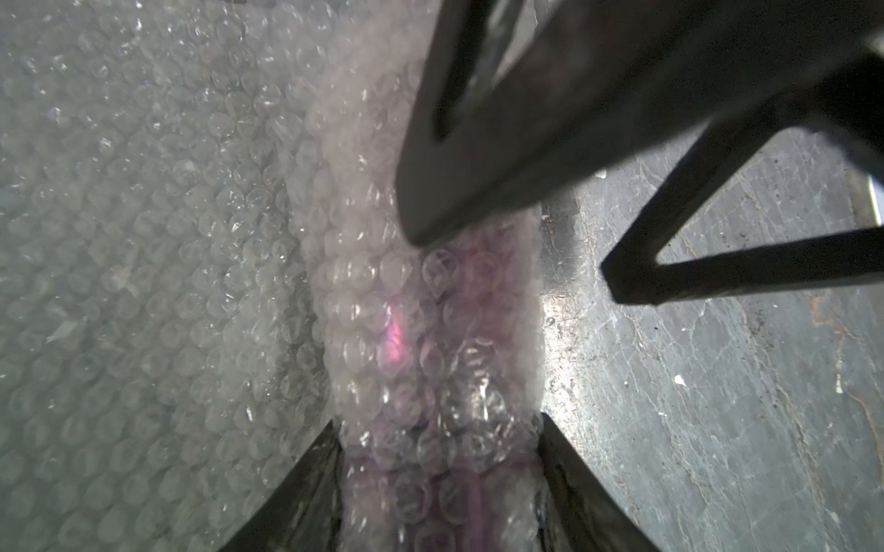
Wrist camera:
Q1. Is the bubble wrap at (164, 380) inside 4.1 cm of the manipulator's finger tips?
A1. no

